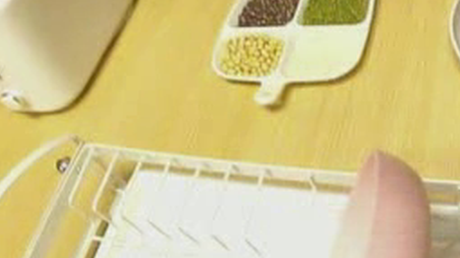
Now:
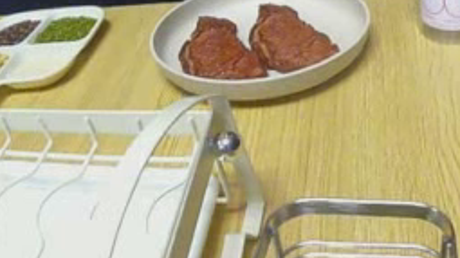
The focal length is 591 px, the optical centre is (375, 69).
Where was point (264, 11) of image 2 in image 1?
out of view
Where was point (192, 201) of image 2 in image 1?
out of view
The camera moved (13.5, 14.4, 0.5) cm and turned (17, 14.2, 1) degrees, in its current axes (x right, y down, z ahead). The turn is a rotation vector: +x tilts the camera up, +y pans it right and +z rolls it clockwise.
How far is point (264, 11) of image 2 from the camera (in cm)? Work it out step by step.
Same point in image 1: out of view, so can't triangulate
Depth by eye ≈ 53.9 cm
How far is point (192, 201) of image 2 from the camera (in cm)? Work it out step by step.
Same point in image 1: out of view, so can't triangulate
Depth by eye ≈ 25.3 cm
